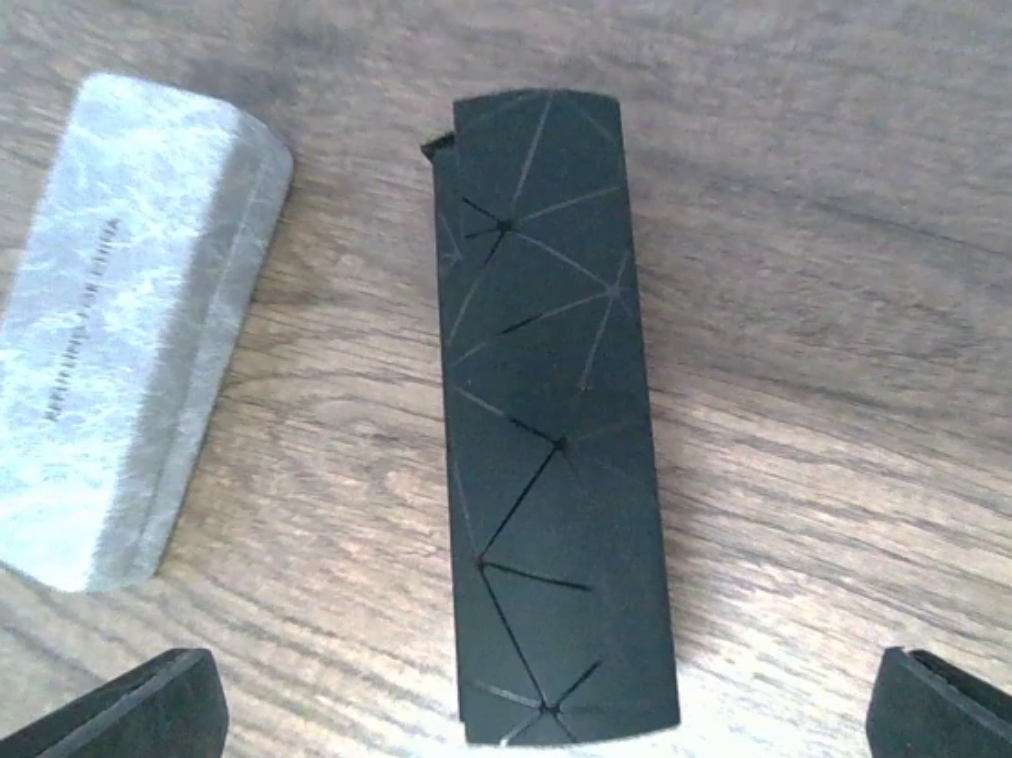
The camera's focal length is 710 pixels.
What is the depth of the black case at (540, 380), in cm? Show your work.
Real span ≈ 15.8 cm
Edge pixels: (515, 91), (572, 743)
Span in pixels = √((572 - 515)² + (743 - 91)²) = 654 px
Distance from the camera = focal length × real span / span in pixels = 710 × 15.8 / 654 = 17.2 cm
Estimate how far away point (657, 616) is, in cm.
17.2
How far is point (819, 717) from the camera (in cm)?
19.0
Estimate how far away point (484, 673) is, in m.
0.168
